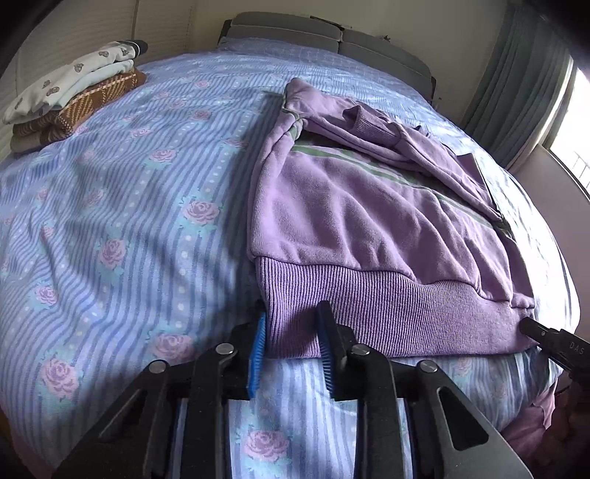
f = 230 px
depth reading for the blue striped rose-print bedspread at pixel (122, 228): 4.5 inches.
